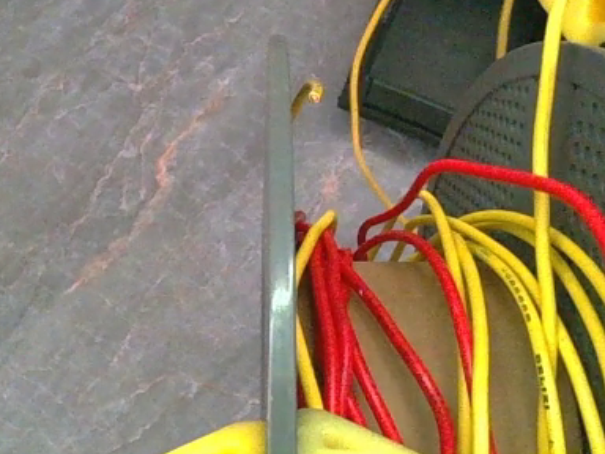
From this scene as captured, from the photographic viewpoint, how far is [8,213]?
0.404 meters

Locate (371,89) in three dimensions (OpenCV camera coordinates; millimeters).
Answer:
(44, -88, 397)

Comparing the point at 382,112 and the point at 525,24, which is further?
the point at 525,24

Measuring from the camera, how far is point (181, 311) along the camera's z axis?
0.401 metres

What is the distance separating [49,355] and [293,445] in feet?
1.192

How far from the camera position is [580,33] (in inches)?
5.95

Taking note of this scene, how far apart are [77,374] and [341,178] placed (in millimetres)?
214

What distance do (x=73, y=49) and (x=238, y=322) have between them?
0.224 m

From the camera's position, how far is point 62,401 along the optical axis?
0.384 meters

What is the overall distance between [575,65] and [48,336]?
1.164 feet

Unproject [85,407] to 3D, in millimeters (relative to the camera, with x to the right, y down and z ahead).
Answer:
(-136, 113, 385)

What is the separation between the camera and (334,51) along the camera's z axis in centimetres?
44.5

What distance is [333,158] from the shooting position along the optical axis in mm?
429

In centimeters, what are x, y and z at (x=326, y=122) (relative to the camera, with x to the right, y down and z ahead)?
(1.7, -7.3, 43.4)

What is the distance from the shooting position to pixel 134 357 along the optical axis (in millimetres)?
393

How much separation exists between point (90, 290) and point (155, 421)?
0.306 ft

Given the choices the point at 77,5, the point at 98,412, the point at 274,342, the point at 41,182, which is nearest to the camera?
the point at 274,342

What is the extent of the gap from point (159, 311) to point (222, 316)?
0.134ft

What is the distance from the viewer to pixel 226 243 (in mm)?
412

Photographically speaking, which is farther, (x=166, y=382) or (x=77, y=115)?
(x=77, y=115)

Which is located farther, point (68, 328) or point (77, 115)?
point (77, 115)

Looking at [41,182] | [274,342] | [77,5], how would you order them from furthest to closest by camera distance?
[77,5] > [41,182] > [274,342]

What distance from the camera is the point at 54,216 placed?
1.331 ft
